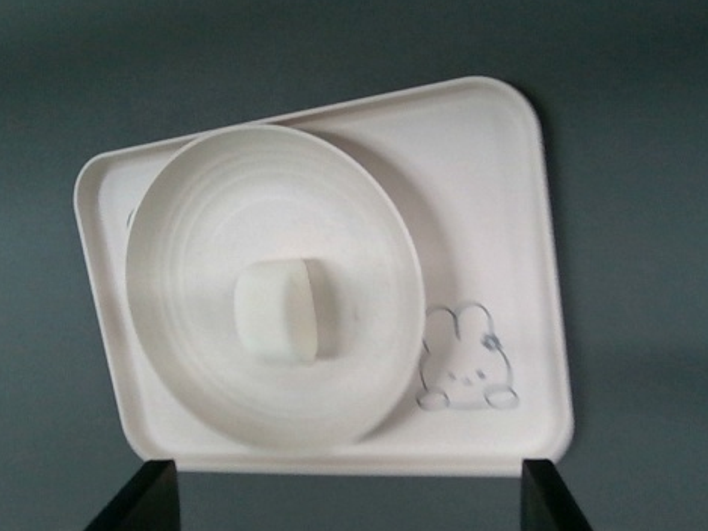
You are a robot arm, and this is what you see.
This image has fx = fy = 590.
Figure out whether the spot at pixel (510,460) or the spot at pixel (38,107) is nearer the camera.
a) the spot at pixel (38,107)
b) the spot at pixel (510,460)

b

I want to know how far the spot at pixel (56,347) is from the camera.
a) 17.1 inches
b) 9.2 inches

a

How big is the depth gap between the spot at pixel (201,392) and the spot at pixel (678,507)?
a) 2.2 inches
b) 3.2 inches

b

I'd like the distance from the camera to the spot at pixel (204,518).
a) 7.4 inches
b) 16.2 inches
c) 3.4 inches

b

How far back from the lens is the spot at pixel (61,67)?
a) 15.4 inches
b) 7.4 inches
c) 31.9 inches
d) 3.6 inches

a

